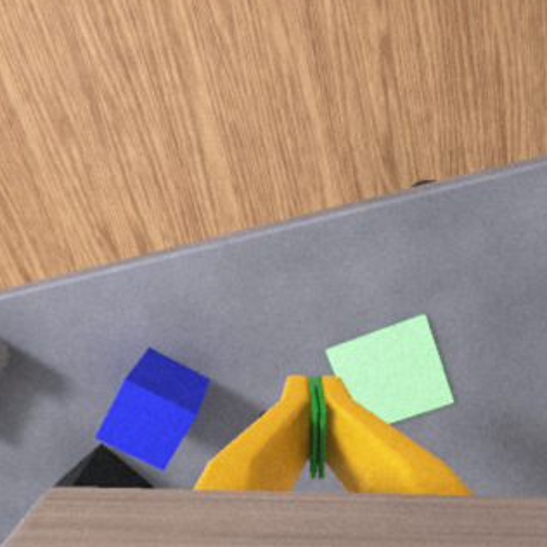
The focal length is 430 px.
Question: The distance from the gripper fingertips to the cube near [153, 409] is what? Answer in centimetres. Return JSON.
Answer: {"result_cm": 8.8}

Question: How far does the arm still need to advance before the fingertips are even with the tile near [393, 371]? Answer in centimetres. Return JSON.
Answer: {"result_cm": 7.8}

Question: For a straight-on approach to the spot at [187, 419], what lateral and vertical repositioning does the gripper need first? Answer in centimetres. Return JSON. Use signs: + is left and down.
Answer: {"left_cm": 5.5, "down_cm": 3.2}

Question: What's the distance from the claw tips to the spot at [535, 379]? Answer in centimetres. Return JSON.
Answer: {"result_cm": 14.9}

Question: For the tile near [393, 371], what's the left/right correction for the gripper? Answer in centimetres. Return JSON. Count left as positive.
Answer: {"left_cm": -4.7}

Question: Moving forward 10 cm along where it's aimed, does the hand stay short of the spot at [187, 419]? Return JSON.
Answer: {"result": false}

